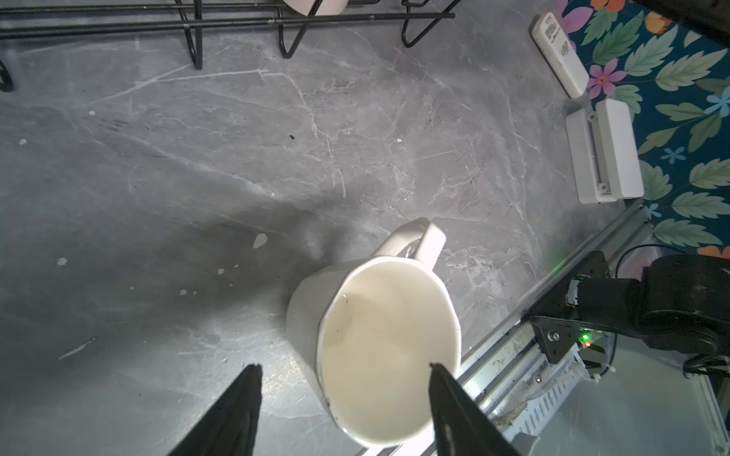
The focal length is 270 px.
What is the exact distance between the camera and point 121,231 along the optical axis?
16.8cm

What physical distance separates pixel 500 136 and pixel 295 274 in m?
0.328

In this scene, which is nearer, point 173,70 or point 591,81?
point 173,70

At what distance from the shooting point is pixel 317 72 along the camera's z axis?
25.4 cm

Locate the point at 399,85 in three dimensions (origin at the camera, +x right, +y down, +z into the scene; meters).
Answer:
(0.037, -0.150, 0.301)

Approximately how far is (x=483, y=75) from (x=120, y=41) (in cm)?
39.6

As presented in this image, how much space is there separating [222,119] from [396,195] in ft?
0.567

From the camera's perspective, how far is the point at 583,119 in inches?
17.45

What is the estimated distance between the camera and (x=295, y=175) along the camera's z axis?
231mm

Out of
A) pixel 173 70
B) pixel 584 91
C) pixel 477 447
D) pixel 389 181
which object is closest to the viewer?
pixel 477 447

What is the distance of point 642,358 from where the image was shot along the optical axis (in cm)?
47.1

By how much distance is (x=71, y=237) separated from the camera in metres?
0.156

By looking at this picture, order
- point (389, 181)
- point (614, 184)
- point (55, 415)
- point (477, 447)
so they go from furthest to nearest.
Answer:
point (614, 184) > point (389, 181) > point (55, 415) > point (477, 447)

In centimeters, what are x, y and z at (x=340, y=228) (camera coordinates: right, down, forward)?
(-2.4, 0.1, 24.6)

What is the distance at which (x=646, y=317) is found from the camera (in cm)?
30.6

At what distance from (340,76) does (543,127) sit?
34.3 centimetres

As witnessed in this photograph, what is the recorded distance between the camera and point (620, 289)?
34.1cm

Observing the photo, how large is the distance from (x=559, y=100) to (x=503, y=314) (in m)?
0.357

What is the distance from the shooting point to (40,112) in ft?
0.509

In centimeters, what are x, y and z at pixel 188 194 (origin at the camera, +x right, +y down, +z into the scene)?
(-13.3, -2.3, 19.0)

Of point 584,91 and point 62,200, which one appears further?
point 584,91

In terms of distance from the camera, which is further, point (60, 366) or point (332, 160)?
point (332, 160)

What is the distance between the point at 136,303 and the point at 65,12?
0.628 feet
